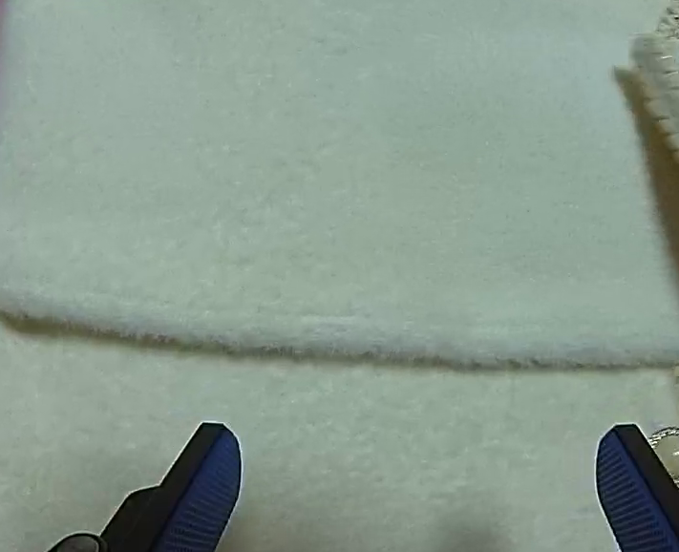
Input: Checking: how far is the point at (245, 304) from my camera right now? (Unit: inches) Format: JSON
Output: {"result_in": 7.7}
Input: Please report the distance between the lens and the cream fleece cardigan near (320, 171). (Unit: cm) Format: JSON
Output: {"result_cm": 21.0}
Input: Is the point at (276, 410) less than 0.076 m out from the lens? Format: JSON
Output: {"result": false}
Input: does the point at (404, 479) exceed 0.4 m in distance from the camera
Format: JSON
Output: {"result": false}
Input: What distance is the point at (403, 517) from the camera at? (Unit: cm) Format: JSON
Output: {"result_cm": 18.0}
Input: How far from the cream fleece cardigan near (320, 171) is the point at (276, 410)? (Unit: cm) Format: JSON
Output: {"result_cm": 8.5}
